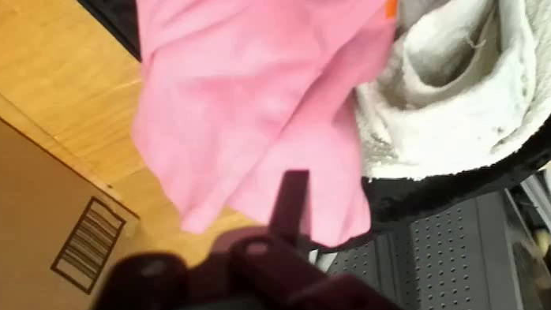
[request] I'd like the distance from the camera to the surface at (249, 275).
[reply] 11.1 centimetres
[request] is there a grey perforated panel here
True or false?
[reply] true
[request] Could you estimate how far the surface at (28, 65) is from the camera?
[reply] 46.2 centimetres
